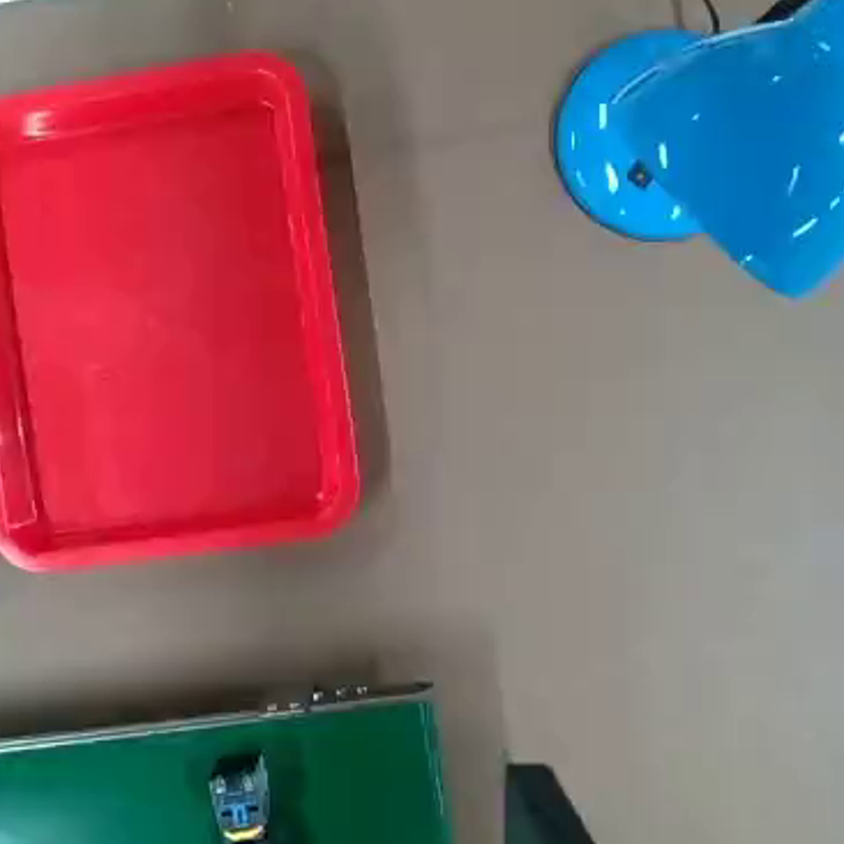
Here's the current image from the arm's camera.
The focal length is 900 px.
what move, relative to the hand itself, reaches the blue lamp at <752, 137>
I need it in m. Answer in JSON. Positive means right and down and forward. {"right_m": 0.169, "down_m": -0.149, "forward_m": 0.177}
